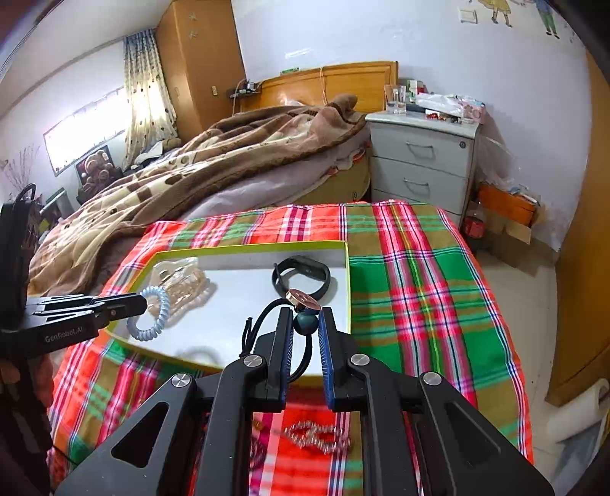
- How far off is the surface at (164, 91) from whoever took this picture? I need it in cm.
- Roughly 169.8 cm
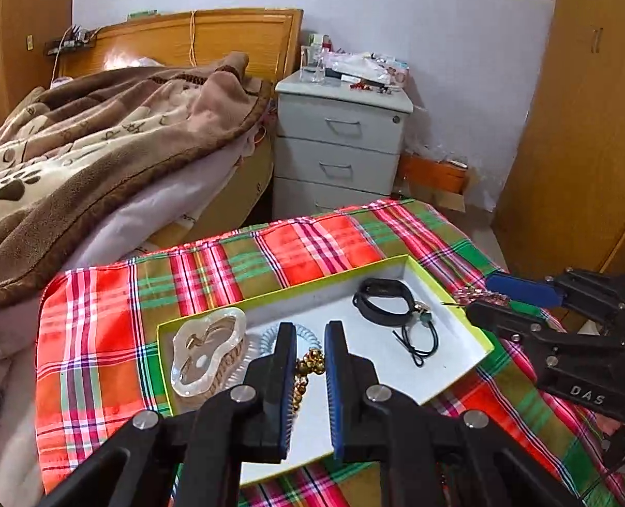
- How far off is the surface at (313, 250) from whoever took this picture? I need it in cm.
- Roughly 38.1 cm
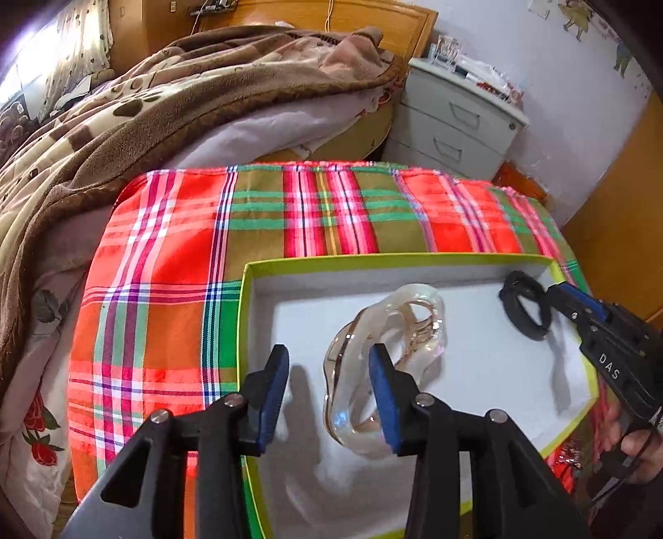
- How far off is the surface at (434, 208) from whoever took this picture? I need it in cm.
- Roughly 21.1 cm
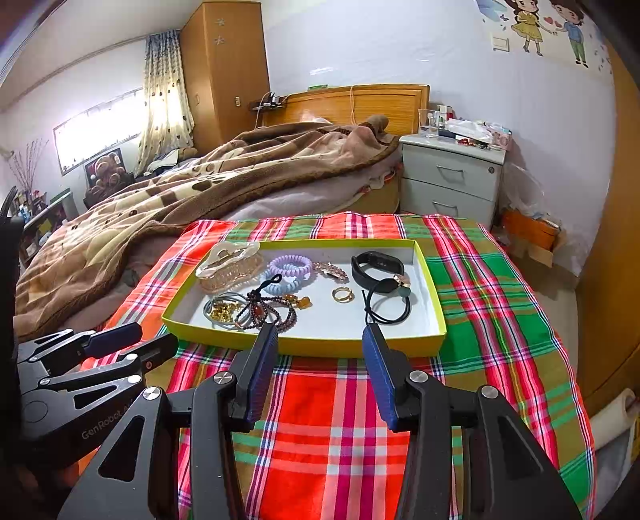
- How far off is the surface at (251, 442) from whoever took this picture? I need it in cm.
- Roughly 15.1 cm
